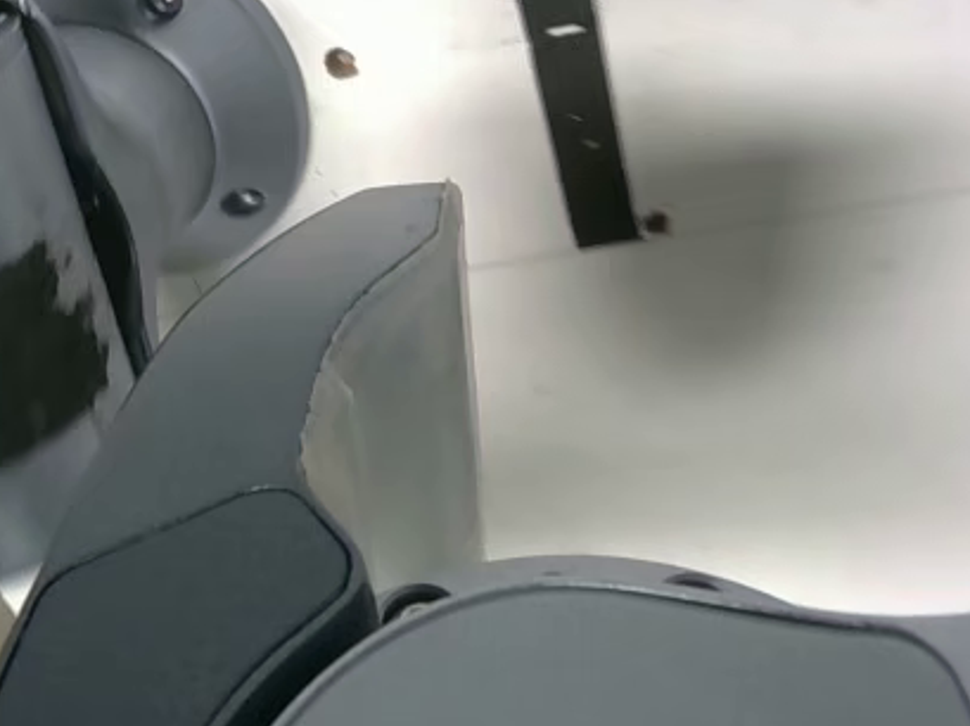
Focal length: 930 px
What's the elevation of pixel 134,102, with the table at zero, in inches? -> 1.7 inches.
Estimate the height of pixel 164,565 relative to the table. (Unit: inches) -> 7.9 inches.
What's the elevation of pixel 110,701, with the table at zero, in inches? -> 8.4 inches.
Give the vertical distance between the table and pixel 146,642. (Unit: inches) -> 8.2 inches.
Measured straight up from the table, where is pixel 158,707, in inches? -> 8.4 inches.
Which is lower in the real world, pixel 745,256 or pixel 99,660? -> Pixel 745,256.
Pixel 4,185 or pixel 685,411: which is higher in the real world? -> Pixel 4,185.
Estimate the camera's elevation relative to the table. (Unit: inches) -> 9.7 inches.
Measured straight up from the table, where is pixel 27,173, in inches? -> 4.1 inches.
